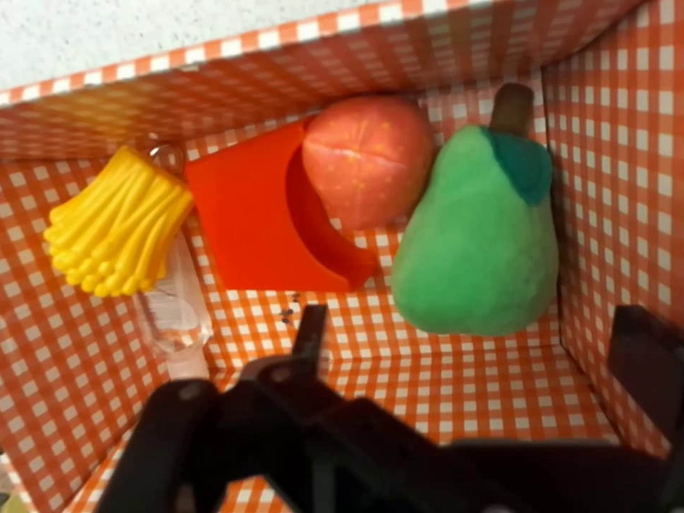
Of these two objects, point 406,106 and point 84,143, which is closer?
point 406,106

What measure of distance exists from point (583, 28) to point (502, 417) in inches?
6.08

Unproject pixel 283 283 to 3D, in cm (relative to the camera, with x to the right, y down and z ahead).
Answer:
(-2.7, 1.2, 24.0)

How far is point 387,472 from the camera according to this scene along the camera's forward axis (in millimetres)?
80

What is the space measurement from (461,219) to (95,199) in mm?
157

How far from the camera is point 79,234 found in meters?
0.232

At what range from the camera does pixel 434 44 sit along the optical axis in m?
0.147

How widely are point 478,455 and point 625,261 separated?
0.349 feet

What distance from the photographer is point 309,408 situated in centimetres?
10.2

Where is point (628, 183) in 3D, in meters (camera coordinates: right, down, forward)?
(0.087, -0.022, 0.155)

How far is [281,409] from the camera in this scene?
0.105 meters

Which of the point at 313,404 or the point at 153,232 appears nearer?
the point at 313,404

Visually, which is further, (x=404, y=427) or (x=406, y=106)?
(x=406, y=106)

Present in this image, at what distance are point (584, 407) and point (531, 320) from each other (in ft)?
0.178

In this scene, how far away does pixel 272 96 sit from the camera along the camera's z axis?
18.9 centimetres

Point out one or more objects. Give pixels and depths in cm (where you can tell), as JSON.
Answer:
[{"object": "green plushy", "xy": [475, 249], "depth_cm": 17.9}, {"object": "clear bottle", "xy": [172, 313]}, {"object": "box", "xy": [618, 135], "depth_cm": 15.6}, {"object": "red toy fruit", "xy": [368, 160], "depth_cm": 18.6}]

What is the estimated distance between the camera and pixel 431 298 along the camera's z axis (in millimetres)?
186

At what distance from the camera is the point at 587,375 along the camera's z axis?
0.224 meters
